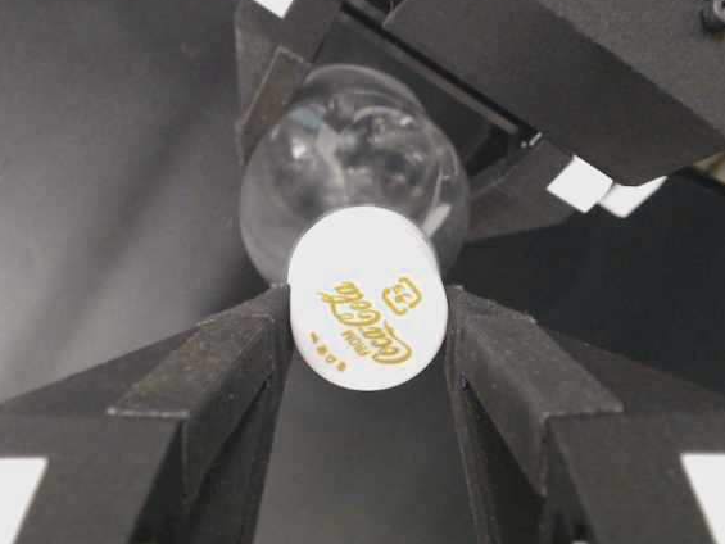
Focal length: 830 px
**Can the camera see the white bottle cap right now?**
yes

**Need the farther of the spot at column 354, row 90 and the spot at column 558, row 226 from the camera.**
the spot at column 558, row 226

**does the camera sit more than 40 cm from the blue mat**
I can't spot any blue mat.

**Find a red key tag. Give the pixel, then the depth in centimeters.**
No red key tag in view, so I can't say.

